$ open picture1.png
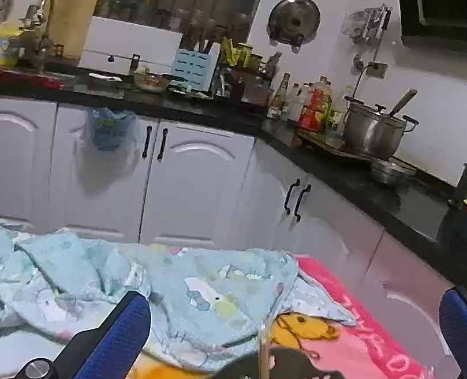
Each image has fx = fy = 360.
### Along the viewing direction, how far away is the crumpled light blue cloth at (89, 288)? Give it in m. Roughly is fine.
About 0.4 meters

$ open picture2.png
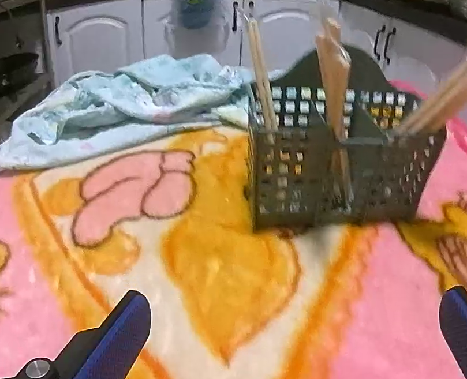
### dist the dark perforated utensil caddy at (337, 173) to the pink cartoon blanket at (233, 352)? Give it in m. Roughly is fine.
About 0.2 meters

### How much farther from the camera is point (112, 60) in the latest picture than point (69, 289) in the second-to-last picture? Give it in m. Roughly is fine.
0.9 meters

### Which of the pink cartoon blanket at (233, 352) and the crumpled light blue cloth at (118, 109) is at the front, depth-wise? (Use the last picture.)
The pink cartoon blanket

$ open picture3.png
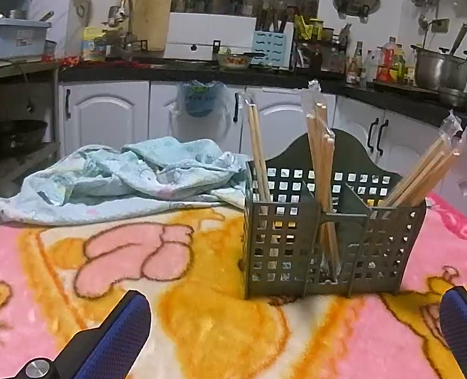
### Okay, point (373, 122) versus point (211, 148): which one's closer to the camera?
Point (211, 148)

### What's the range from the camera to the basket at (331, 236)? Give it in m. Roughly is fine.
About 0.3 meters

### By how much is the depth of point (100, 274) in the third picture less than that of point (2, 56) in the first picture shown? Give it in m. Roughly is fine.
1.0 meters

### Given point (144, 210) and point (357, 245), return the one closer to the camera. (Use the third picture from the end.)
Point (357, 245)

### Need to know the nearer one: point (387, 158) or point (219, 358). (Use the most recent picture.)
Point (219, 358)

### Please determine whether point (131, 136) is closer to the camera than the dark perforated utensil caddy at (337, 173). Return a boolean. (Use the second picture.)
False

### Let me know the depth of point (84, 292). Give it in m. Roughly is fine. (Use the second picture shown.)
About 0.3 meters

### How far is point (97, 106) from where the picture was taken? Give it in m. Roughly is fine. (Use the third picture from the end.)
About 1.2 meters

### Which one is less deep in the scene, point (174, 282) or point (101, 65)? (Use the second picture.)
Point (174, 282)

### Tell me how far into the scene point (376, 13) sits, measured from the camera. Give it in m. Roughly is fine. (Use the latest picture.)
About 1.9 meters

